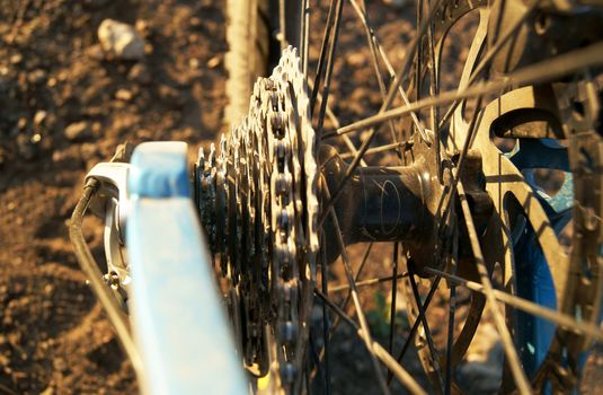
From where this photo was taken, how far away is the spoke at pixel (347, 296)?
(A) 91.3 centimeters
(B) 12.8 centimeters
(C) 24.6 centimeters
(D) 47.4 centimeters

D

